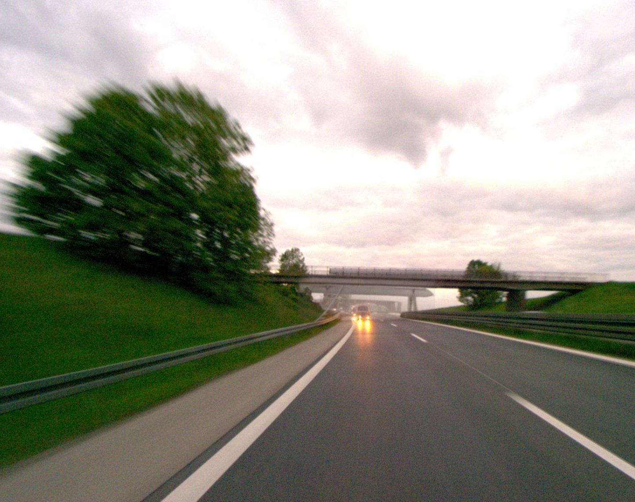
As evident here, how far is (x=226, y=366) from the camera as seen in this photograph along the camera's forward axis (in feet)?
37.1

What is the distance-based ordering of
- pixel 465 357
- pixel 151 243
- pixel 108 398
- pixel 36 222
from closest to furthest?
pixel 108 398, pixel 465 357, pixel 36 222, pixel 151 243

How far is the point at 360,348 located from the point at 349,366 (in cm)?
537

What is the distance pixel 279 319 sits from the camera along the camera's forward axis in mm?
33565

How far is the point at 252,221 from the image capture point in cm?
2929

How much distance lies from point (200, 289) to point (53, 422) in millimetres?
20374

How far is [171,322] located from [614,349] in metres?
17.0

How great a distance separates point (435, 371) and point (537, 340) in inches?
333

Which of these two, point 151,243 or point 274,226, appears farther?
point 274,226

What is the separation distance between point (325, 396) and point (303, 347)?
35.5 feet

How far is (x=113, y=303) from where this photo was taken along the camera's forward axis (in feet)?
55.9

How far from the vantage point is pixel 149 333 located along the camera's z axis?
50.1 feet

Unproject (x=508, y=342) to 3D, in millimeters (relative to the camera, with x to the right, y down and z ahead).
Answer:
(8229, 3864, 15696)

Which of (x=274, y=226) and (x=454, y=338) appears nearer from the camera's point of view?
(x=454, y=338)

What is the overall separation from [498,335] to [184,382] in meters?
16.3

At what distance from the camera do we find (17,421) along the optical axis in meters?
5.08

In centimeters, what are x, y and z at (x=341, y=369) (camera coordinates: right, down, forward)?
(72, 334, 1100)

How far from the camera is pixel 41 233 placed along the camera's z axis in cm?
2407

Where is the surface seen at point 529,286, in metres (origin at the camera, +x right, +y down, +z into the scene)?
(30.50, 4.83, 53.06)

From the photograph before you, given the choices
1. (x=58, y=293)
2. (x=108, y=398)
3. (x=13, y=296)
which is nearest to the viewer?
(x=108, y=398)

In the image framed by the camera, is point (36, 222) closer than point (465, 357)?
No

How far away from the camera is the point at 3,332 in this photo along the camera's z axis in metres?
10.8

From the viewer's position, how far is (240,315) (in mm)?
25911
